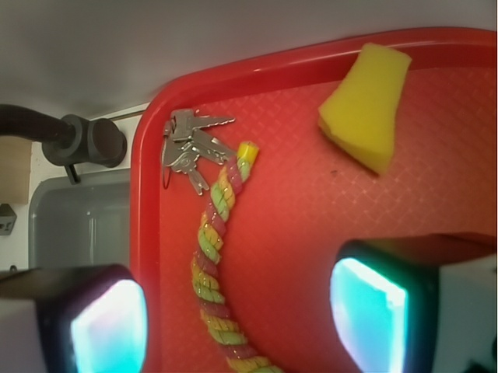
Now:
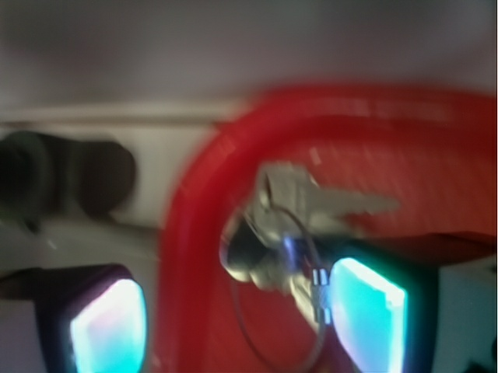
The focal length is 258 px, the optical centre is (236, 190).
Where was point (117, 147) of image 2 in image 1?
[112, 125]
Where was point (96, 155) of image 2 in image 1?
[102, 127]
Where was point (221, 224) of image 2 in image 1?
[159, 151]
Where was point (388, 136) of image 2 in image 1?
[218, 93]
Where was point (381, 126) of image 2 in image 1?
[212, 88]
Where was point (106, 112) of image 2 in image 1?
[109, 116]
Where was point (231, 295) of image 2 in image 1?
[166, 186]
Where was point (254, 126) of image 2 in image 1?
[163, 100]
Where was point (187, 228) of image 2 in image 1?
[140, 151]
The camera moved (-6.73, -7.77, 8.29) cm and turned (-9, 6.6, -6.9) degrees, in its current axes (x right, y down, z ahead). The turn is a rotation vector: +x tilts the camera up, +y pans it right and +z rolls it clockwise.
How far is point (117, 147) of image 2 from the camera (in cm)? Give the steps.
Same point in image 1: (112, 125)
Lens distortion: small
Without the rotation = (112, 125) rotated by (9, -6.6, 6.9) degrees = (77, 55)
Shift in y = 55 - 147 = -92 px
Pixels from centre = 55 - 190 = -135 px
Depth = (focal length * move down - pixels from centre * move ahead) / shift = (258 * (-7.77) - (-135) * 8.29) / (-92) = (-2004.66 - (-1119.15)) / (-92) = -885.51 / (-92) = 9.6 cm
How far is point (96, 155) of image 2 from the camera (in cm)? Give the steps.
Same point in image 1: (102, 127)
Lens distortion: small
Without the rotation = (102, 127) rotated by (9, -6.6, 6.9) degrees = (64, 55)
Shift in y = 55 - 155 = -100 px
Pixels from centre = 55 - 190 = -135 px
Depth = (focal length * move down - pixels from centre * move ahead) / shift = (258 * (-7.77) - (-135) * 8.29) / (-100) = (-2004.66 - (-1119.15)) / (-100) = -885.51 / (-100) = 8.9 cm
